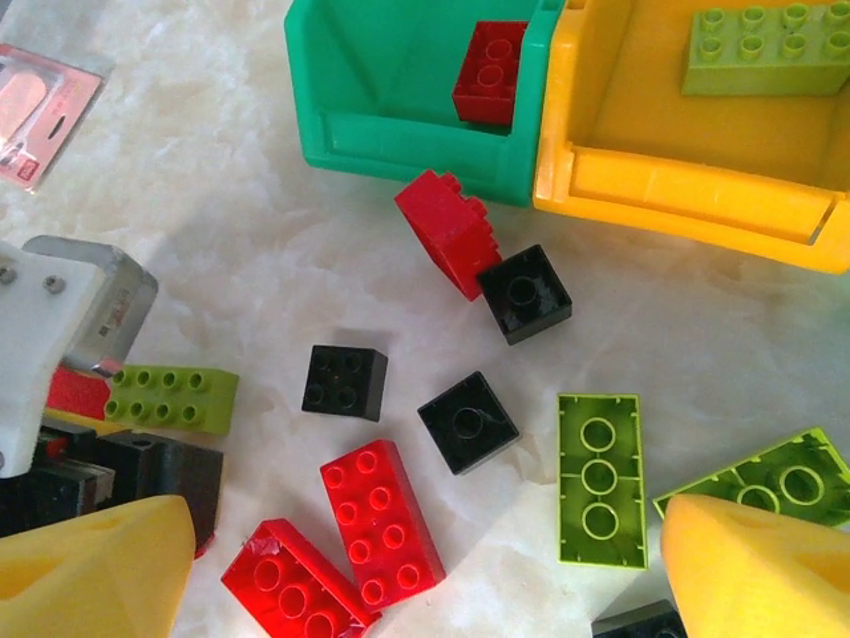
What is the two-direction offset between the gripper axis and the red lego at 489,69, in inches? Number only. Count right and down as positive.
(+1.3, -2.9)
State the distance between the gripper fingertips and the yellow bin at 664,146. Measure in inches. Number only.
8.8
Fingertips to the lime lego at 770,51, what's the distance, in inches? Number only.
9.9
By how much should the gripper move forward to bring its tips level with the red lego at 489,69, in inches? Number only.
8.7
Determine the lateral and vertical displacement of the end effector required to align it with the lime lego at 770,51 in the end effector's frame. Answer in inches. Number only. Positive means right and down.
(+5.9, -3.2)
